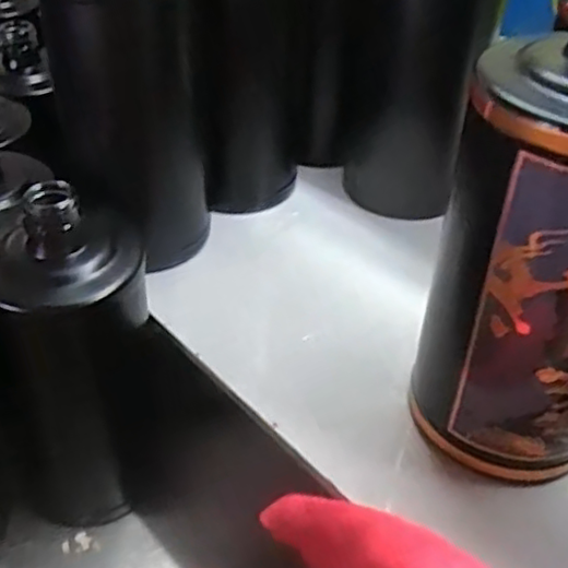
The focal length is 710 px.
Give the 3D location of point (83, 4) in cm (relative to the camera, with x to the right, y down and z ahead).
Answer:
(-9.3, -12.9, 31.4)

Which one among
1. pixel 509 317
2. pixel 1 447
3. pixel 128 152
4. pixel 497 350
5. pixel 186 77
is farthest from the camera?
pixel 1 447

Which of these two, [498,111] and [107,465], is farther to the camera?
[107,465]

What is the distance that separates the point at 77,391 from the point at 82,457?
0.173ft

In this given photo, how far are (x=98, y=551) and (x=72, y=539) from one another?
0.016 m

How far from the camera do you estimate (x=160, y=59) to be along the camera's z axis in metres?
0.371

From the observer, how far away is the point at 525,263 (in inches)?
9.61

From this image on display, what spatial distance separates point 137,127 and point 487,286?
0.243 metres

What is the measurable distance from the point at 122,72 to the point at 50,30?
4.8 centimetres

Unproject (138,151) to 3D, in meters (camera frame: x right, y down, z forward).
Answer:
(-0.090, -0.082, 0.431)

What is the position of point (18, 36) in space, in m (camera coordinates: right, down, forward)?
(-0.184, -0.171, 0.471)

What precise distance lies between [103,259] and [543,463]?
209 millimetres

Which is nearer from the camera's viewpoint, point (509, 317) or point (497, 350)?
point (509, 317)

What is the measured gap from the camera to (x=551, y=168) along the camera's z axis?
0.726ft

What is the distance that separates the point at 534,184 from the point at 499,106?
0.089 feet

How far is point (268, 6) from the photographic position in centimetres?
37.9

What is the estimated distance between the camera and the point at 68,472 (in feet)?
1.766

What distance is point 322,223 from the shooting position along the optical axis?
1.475 ft

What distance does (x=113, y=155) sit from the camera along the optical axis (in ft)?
1.409

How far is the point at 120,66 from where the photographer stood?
368 mm

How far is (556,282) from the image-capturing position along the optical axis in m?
0.244

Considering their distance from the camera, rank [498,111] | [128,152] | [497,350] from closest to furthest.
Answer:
1. [498,111]
2. [497,350]
3. [128,152]
